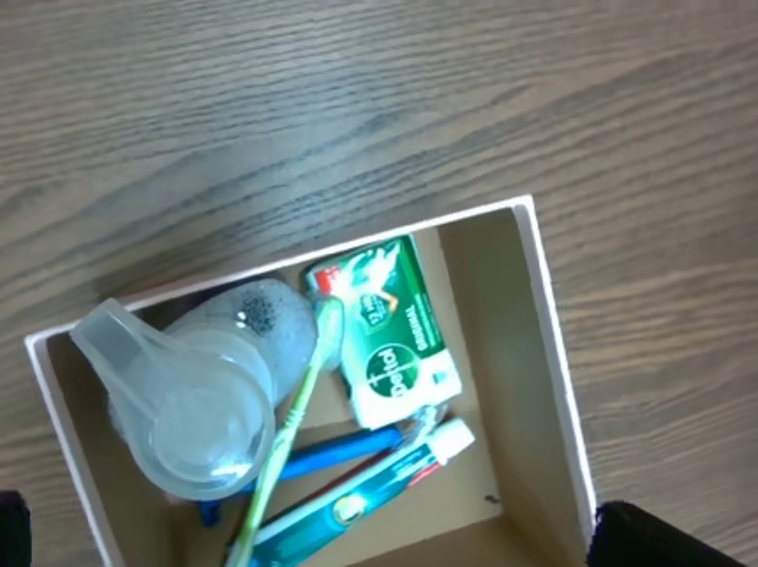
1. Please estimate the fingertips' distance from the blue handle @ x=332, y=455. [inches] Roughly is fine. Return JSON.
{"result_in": 8}
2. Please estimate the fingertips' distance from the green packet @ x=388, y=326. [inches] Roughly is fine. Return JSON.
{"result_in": 8}
